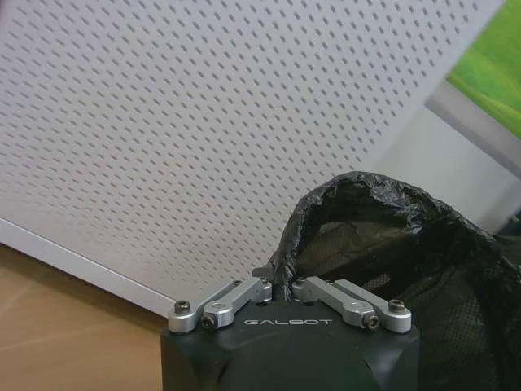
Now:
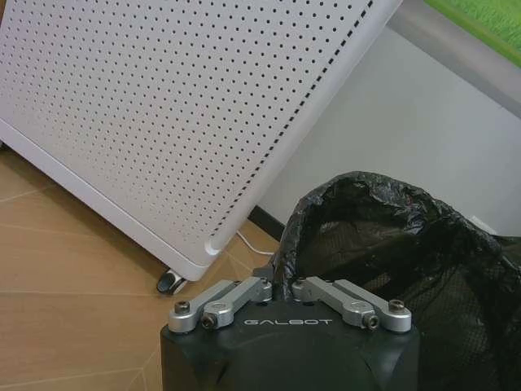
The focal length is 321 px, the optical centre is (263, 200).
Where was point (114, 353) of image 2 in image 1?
out of view
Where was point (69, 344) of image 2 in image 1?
out of view
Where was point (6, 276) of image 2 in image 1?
out of view
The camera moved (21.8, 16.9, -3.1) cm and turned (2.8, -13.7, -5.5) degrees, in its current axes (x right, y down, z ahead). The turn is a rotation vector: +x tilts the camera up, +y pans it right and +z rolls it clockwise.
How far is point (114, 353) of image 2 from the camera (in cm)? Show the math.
Match in image 1: out of view, so can't triangulate
Estimated depth ≈ 50.2 cm
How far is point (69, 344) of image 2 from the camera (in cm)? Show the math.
Match in image 1: out of view, so can't triangulate
Estimated depth ≈ 47.6 cm
